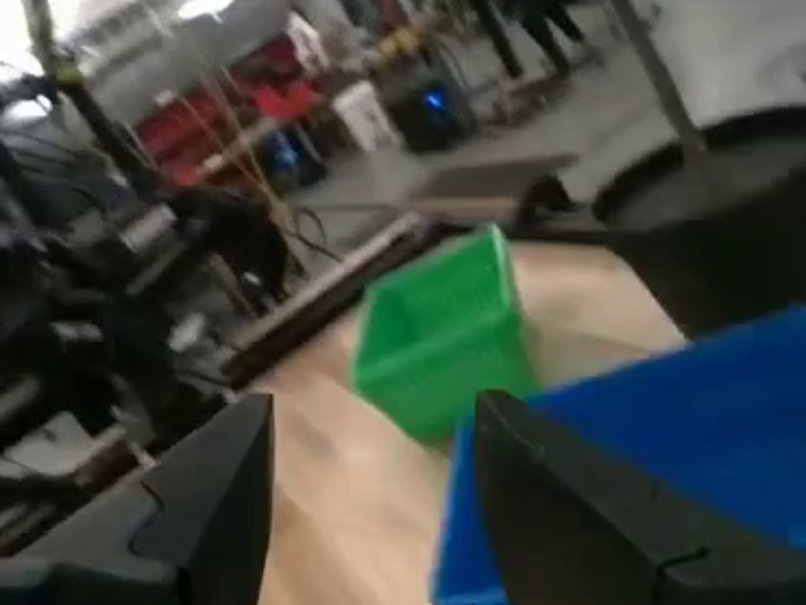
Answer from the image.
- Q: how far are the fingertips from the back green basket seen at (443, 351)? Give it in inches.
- Distance is 13.0 in.
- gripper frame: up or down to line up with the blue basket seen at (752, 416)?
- It's down.
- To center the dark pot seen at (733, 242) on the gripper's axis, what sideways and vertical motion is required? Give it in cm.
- Shift 18.7 cm right and 3.4 cm down.
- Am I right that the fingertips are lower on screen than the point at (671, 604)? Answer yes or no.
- No.
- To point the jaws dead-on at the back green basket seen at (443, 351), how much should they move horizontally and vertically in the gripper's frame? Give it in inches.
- Go 2.8 in right and 4.9 in down.
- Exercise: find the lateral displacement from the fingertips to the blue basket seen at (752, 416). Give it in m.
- Just about 0.175 m right.
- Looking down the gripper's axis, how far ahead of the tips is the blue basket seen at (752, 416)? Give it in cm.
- It's 16.3 cm.
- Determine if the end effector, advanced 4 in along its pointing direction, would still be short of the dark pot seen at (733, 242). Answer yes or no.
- yes
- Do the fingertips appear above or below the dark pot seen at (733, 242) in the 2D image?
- In the 2D image, the fingertips are below the dark pot seen at (733, 242).
